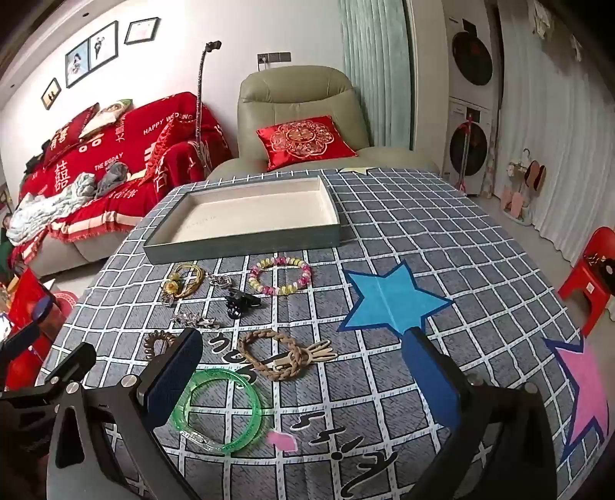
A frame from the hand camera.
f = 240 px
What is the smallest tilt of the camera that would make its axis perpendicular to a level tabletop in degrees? 54 deg
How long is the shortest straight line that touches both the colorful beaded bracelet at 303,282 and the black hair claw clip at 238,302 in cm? 1.5 cm
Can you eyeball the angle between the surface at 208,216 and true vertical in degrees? 90 deg
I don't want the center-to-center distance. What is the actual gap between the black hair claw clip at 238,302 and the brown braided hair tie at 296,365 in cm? 2.9 cm
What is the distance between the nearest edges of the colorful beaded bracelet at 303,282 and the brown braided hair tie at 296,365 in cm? 4.6 cm
